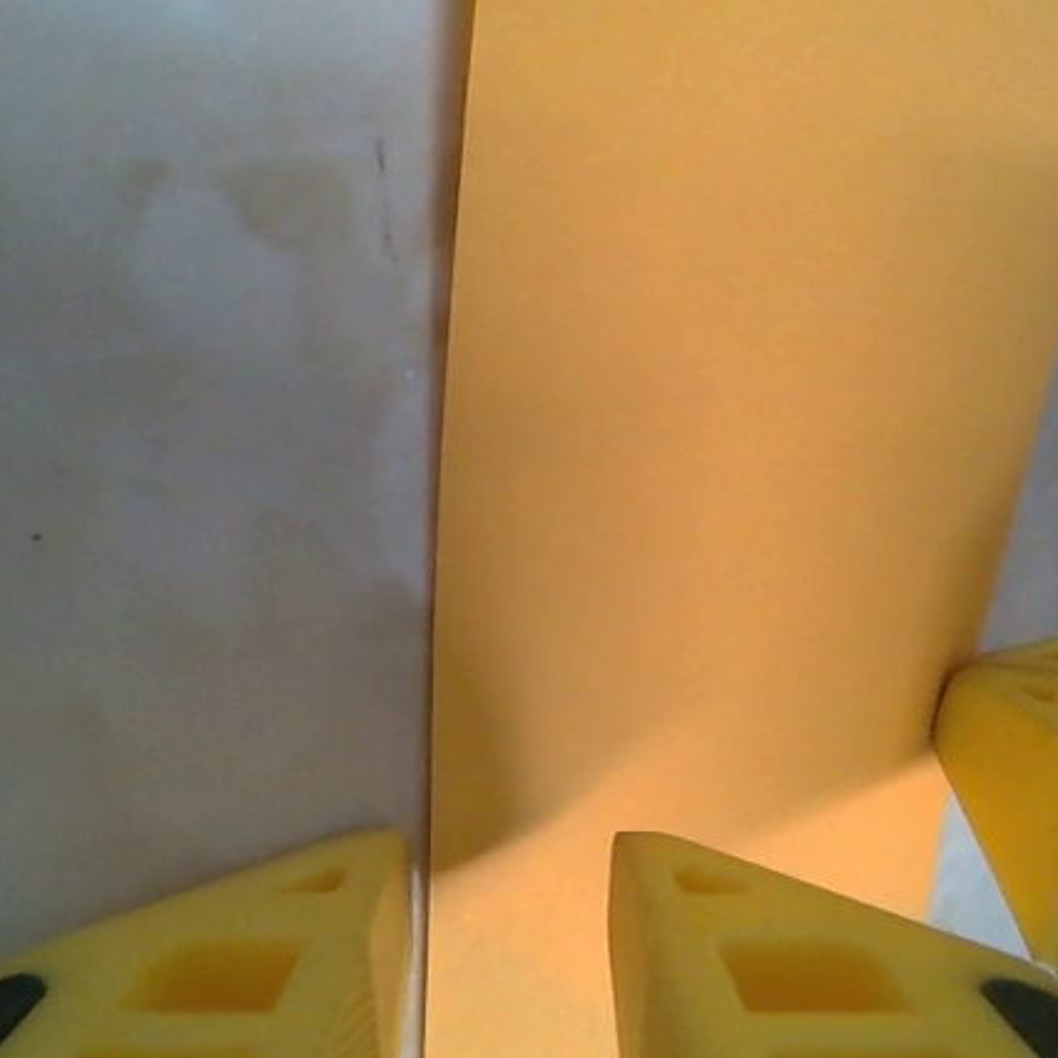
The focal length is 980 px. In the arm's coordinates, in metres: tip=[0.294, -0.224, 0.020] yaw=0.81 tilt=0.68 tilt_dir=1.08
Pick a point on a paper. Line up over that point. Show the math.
Paper: at (767, 364)
Where the gripper would land: (473, 846)
Offset right in the image: about 0.038 m
Offset up in the image: about 0.046 m
Image right, in the arm's axes = (cos(yaw), sin(yaw)) = (cos(0.81), sin(0.81)) = (0.689, 0.724)
Image up, in the arm's axes = (-sin(yaw), cos(yaw)) = (-0.724, 0.689)
Move = offset right * image right + offset up * image up = 0.038 * (0.689, 0.724) + 0.046 * (-0.724, 0.689) = (-0.007, 0.059) m
Target = tip + move = (0.294, -0.224) + (-0.007, 0.059) = (0.287, -0.165) m
Length of the move = sqrt((-0.007)^2 + 0.059^2) = 0.059 m
Lined up before moving (within 0.02 m)? 0.059 >= 0.02, so no
